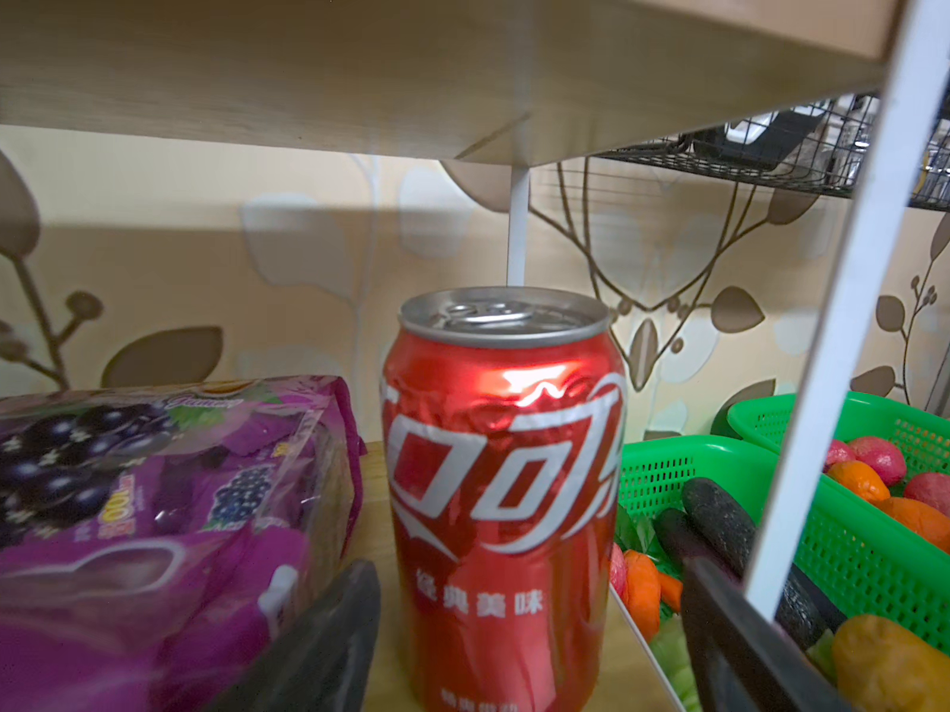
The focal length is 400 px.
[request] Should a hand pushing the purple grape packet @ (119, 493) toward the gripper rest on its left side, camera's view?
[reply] yes
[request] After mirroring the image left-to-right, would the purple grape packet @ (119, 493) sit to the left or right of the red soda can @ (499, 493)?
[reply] right
